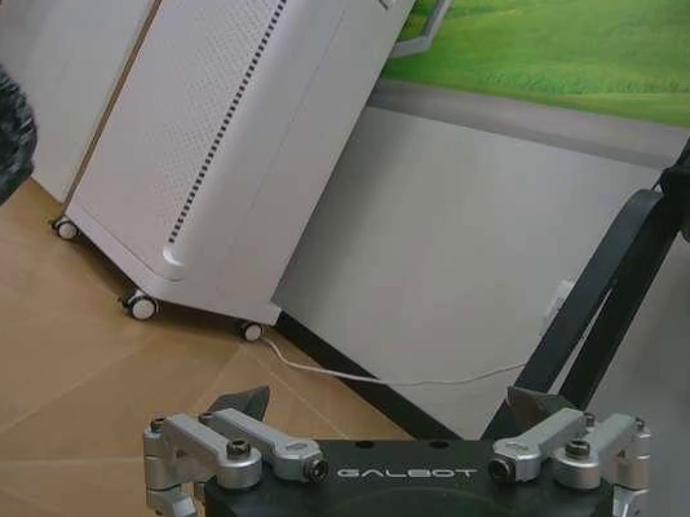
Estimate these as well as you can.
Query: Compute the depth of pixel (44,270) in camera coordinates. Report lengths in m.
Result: 1.03
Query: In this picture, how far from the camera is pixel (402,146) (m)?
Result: 1.32
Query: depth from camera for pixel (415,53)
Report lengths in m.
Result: 1.39
